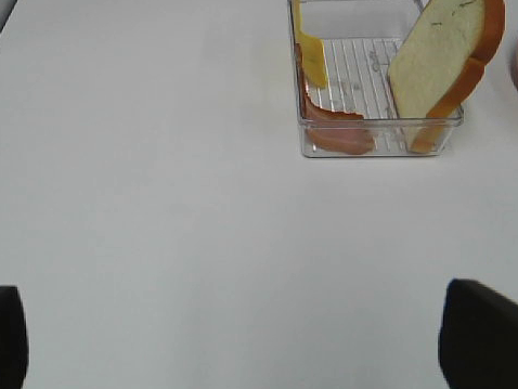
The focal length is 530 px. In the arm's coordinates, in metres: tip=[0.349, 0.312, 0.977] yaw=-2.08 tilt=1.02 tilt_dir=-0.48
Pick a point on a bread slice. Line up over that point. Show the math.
Bread slice: at (436, 68)
Going straight down, the gripper lands: below the picture
Offset right in the picture ≈ 0.164 m
Offset up in the picture ≈ 0.297 m
Picture right, in the arm's axes = (cos(yaw), sin(yaw)) = (cos(-2.08), sin(-2.08)) = (-0.487, -0.873)
Picture up, in the arm's axes = (-sin(yaw), cos(yaw)) = (0.873, -0.487)
Move = offset right × picture right + offset up × picture up = 0.164 × (-0.487, -0.873) + 0.297 × (0.873, -0.487) = (0.179, -0.288) m
New position = tip + move = (0.349, 0.312) + (0.179, -0.288) = (0.528, 0.024) m
Distance to move = √(0.179² + (-0.288)²) = 0.339 m
Lined up to begin with (within 0.02 m)? 0.339 ≥ 0.02, so no
